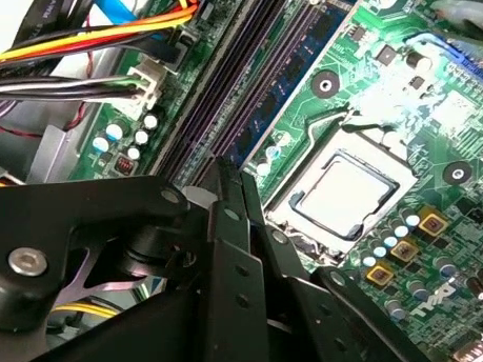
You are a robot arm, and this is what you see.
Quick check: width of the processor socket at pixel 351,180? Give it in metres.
~0.055 metres.

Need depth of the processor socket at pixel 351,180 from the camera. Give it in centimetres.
~19.3 centimetres.

